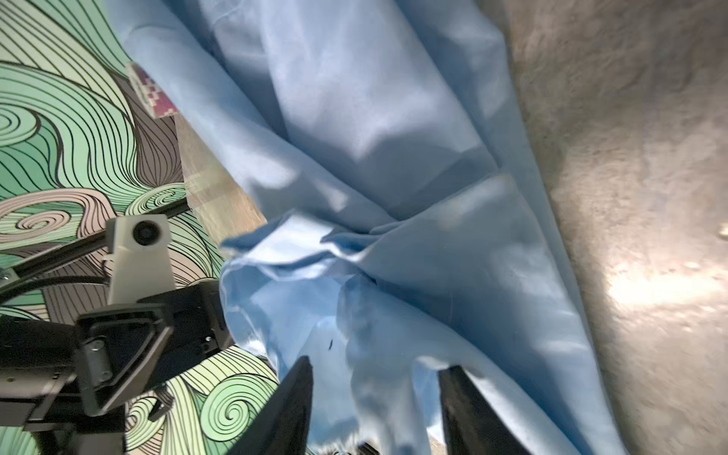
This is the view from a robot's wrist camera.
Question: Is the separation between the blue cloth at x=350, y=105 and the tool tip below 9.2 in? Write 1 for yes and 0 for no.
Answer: 1

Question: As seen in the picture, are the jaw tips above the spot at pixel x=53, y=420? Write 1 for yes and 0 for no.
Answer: 1

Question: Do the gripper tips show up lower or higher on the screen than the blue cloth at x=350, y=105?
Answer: lower

